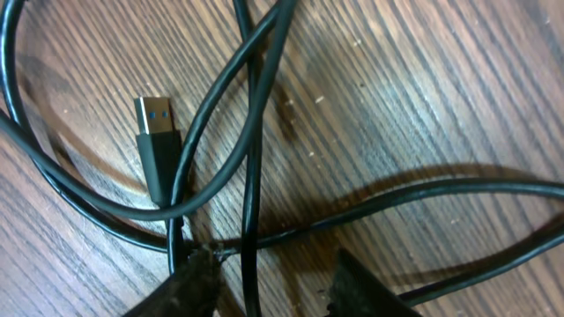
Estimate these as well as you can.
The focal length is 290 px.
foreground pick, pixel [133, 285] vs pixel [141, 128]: Pixel [141, 128].
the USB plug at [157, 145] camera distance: 10 centimeters.
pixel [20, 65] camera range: 12 centimeters.
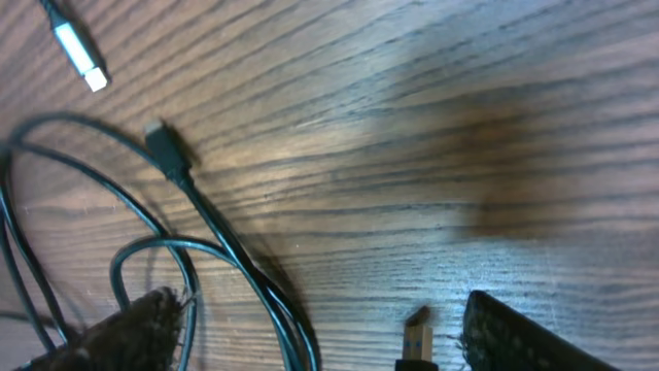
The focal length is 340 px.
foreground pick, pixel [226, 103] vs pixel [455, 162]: Pixel [455, 162].
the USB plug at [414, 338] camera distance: 13 centimeters.
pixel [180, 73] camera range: 14 centimeters.
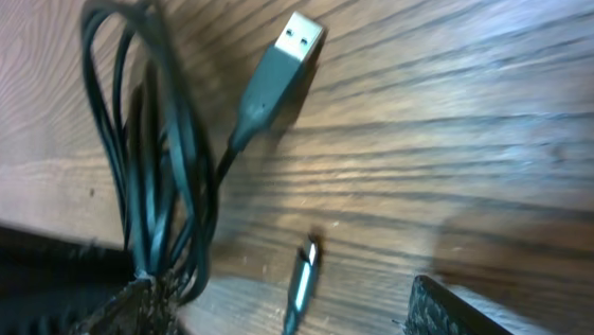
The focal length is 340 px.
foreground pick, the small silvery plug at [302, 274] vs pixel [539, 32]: Pixel [539, 32].
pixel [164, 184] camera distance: 11 centimeters.
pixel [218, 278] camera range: 18 centimeters.
